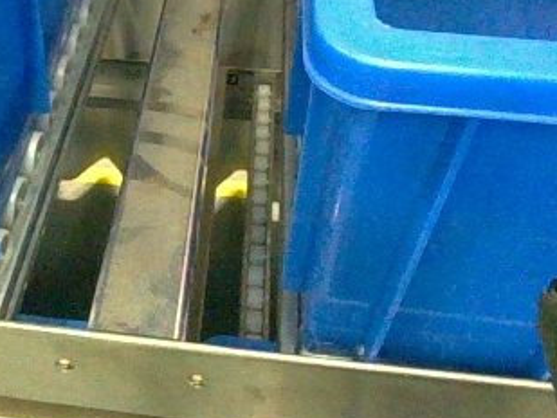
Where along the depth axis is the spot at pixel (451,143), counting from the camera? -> 20.4 cm
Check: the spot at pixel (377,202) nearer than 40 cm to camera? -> yes
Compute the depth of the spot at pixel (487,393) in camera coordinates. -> 29.2 cm
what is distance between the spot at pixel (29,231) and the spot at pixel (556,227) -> 21.3 cm
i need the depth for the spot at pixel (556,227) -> 23.9 cm
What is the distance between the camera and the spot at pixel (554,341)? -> 10.7 cm
